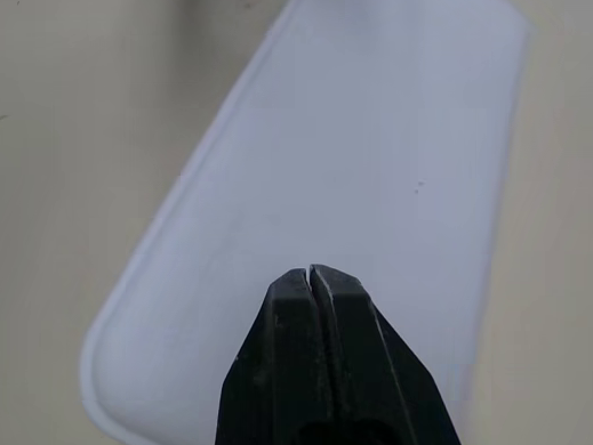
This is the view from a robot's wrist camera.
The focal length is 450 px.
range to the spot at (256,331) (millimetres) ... 72
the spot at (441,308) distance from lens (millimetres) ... 123
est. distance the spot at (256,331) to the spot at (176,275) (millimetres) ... 37
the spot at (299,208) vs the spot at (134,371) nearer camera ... spot at (134,371)
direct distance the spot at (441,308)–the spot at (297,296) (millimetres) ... 60
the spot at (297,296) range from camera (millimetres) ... 78
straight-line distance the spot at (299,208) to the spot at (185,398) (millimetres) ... 56
